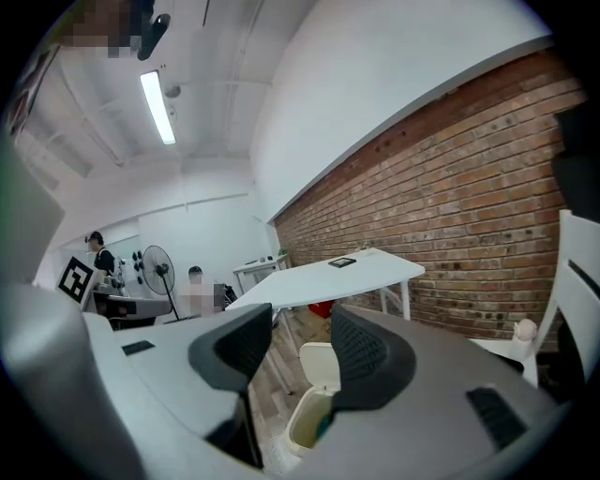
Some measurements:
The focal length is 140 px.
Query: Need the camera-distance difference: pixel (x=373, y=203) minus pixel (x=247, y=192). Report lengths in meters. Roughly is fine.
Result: -1.90
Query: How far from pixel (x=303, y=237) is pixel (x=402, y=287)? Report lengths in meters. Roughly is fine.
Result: 1.46
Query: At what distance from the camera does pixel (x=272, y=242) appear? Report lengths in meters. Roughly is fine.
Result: 2.81
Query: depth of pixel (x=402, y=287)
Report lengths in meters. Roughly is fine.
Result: 0.49
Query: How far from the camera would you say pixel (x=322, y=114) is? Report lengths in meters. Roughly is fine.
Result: 0.86
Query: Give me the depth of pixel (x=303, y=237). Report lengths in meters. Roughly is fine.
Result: 1.89
